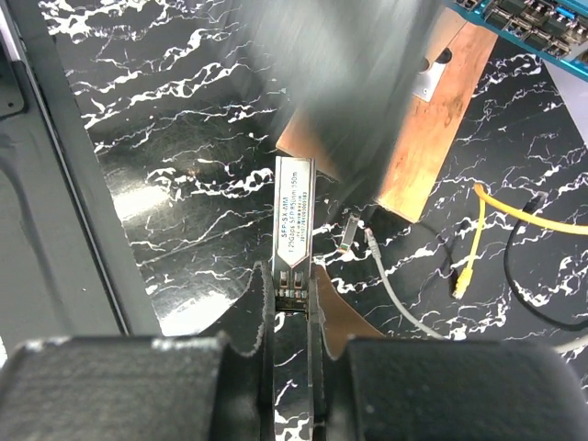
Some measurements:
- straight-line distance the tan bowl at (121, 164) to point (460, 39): not visible
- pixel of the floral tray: no floral tray in this image
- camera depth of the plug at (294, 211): 5 inches
